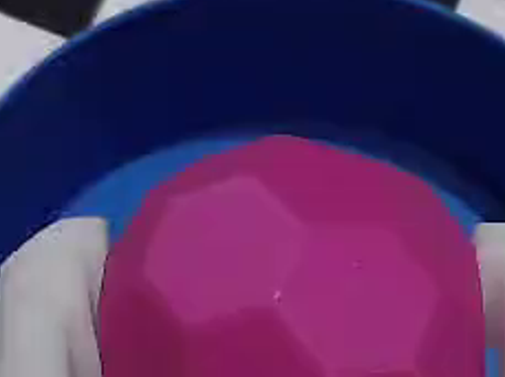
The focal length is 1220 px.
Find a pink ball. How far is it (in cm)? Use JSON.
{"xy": [289, 314], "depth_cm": 9.9}
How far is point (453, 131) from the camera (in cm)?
19.5
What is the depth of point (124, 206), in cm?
19.5
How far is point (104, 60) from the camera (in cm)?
17.3
